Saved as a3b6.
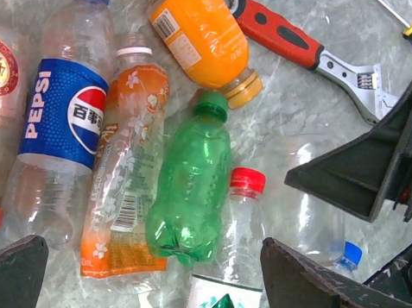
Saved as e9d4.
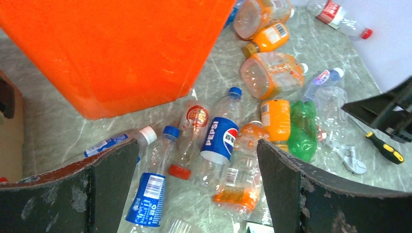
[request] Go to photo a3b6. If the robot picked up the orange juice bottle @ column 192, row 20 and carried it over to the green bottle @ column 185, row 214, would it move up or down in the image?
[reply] down
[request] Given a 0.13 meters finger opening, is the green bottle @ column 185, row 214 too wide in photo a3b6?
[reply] No.
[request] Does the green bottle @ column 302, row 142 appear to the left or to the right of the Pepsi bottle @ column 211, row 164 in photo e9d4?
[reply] right
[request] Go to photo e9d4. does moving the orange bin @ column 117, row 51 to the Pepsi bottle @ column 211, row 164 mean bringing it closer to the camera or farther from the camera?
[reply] farther
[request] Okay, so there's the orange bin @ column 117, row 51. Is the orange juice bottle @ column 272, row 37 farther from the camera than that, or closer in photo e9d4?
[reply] farther
